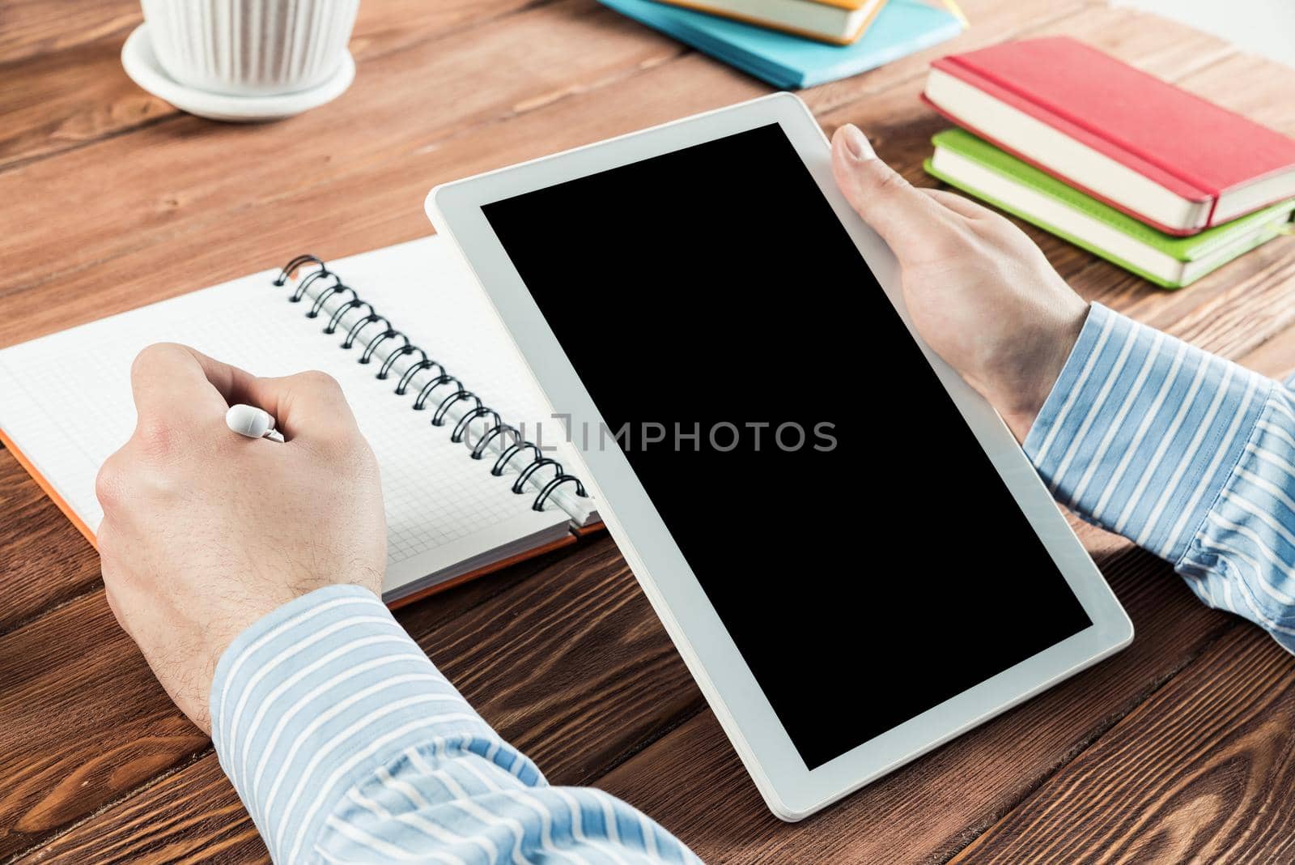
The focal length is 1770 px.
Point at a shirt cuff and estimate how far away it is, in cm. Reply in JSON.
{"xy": [1143, 430], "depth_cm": 71.1}
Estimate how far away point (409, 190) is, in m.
0.884
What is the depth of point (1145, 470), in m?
0.706
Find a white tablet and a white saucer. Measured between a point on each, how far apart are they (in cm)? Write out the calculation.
White tablet: pixel (780, 447), depth ≈ 63.9 cm
White saucer: pixel (223, 101), depth ≈ 90.1 cm
Offset in the image plane ≈ 31.6 cm
Depth offset = 90.1 − 63.9 = 26.2 cm
Straight-line distance = √(offset in the image plane² + depth offset²) = √(31.6² + 26.2²) = 41.0 cm
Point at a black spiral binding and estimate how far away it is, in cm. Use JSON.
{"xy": [431, 387], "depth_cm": 72.0}
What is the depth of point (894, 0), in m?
1.135
